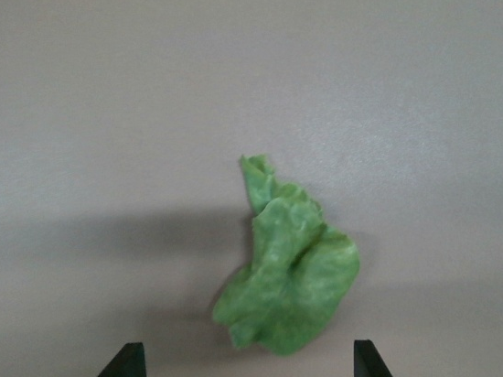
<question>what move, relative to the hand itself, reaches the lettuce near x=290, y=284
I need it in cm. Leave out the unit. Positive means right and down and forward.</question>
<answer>[2.2, -1.1, 6.1]</answer>
